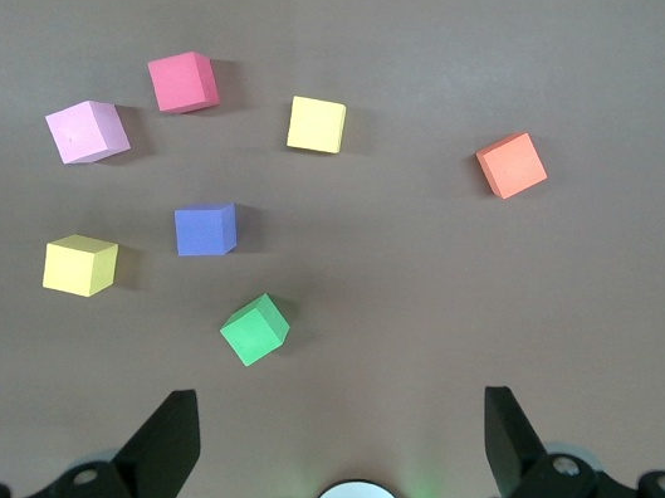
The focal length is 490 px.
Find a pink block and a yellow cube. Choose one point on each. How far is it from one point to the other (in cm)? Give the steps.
Pink block: pixel (185, 84), depth ≈ 58.6 cm
Yellow cube: pixel (82, 262), depth ≈ 62.1 cm
Gap across the image ≈ 26.3 cm
Depth gap = 62.1 - 58.6 = 3.5 cm
Total distance = √(gap across the image² + depth gap²) = √(26.3² + 3.5²) = 26.5 cm
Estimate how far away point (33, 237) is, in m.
0.68
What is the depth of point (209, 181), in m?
0.67
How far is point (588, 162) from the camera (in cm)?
65.1
